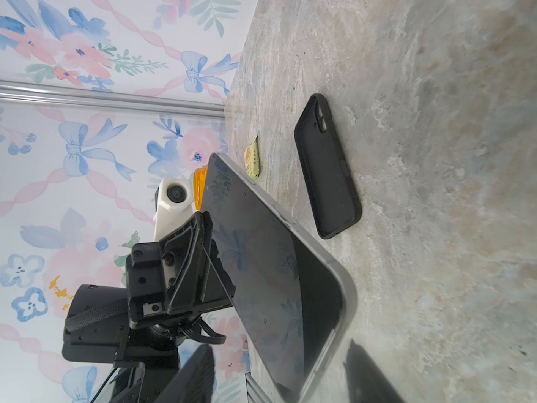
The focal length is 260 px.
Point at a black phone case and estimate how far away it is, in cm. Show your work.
Pixel: (327, 171)
Endpoints: (309, 99), (342, 231)
Apparent span = √((342 − 309)² + (231 − 99)²) = 136 px
Real span ≈ 15.7 cm
Distance from the camera = focal length × real span / apparent span = 260 × 15.7 / 136 = 30.0 cm
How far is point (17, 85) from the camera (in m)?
0.612
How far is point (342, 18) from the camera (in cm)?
26.2
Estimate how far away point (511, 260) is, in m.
0.143
